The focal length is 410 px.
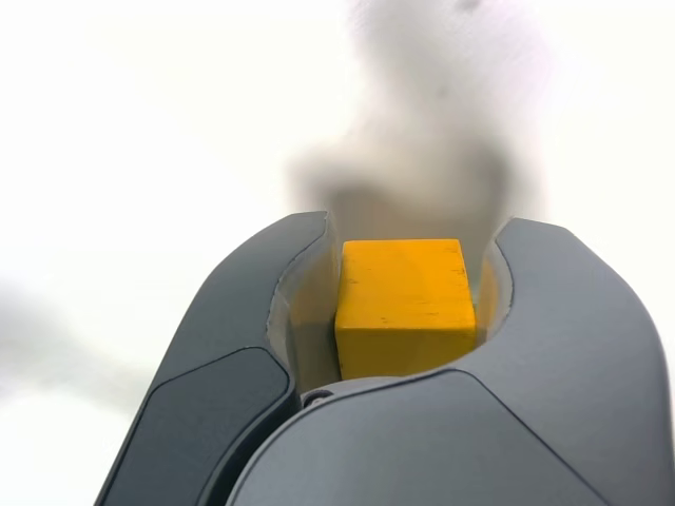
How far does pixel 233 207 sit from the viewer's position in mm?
182

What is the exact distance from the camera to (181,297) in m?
0.217

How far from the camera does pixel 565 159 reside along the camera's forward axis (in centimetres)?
15.5

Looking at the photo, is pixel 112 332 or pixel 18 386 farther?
pixel 18 386

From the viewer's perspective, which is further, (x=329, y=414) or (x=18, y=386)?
(x=18, y=386)

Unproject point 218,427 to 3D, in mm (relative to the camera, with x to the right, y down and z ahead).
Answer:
(-18, 27, 63)

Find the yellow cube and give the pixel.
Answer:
[403, 305]

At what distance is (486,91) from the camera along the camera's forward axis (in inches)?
5.68

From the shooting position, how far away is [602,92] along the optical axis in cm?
14.0

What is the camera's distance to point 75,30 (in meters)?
0.148

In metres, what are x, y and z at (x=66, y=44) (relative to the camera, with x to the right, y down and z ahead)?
(-0.099, -0.078, 0.151)

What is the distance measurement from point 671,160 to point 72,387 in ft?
1.141

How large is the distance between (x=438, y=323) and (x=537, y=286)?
0.037m

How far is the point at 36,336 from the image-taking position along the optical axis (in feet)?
0.815

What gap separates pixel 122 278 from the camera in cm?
21.4

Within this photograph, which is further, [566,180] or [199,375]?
[566,180]

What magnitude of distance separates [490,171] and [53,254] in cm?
21.4

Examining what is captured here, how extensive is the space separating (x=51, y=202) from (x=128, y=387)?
0.438 ft
